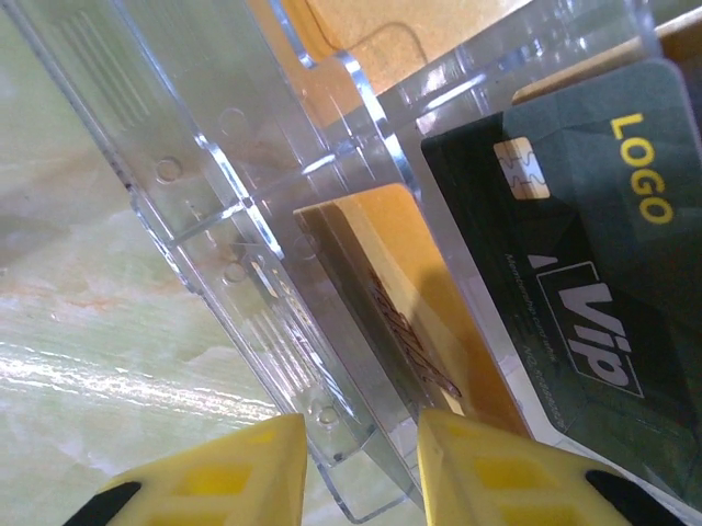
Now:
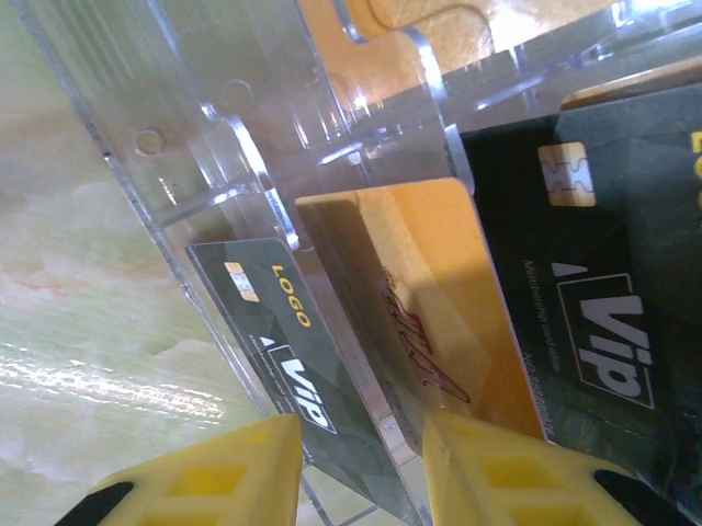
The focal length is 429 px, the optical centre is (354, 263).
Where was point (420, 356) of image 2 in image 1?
[414, 353]
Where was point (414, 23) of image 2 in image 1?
[358, 44]
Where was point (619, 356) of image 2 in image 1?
[602, 345]
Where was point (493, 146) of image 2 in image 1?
[457, 146]
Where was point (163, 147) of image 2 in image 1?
[181, 173]
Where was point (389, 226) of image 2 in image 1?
[364, 231]
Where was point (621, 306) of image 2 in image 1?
[593, 294]
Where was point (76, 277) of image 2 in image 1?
[115, 295]
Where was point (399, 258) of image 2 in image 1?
[378, 260]
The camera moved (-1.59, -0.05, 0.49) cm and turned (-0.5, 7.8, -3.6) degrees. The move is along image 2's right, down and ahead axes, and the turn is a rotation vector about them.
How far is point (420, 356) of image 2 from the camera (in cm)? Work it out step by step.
In image 1: (414, 353)
Lens distortion: small
With the camera's turn undone = (414, 353) rotated by (0.5, -7.8, 3.6) degrees = (350, 350)
Parallax in x = 350 - 420 = -70 px
Pixels from centre = 350 - 354 = -4 px
Depth = (focal length * move right - pixels from centre * move ahead) / parallax = (429 * (-1.59) - (-4) * 0.49) / (-70) = (-682.11 - (-1.96)) / (-70) = -680.15 / (-70) = 9.7 cm
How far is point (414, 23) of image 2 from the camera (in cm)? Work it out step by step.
In image 1: (358, 44)
Lens distortion: small
With the camera's turn undone = (358, 44) rotated by (0.5, -7.8, 3.6) degrees = (313, 37)
Parallax in x = 313 - 414 = -101 px
Pixels from centre = 313 - 354 = -41 px
Depth = (focal length * move right - pixels from centre * move ahead) / parallax = (429 * (-1.59) - (-41) * 0.49) / (-101) = (-682.11 - (-20.09)) / (-101) = -662.02 / (-101) = 6.6 cm
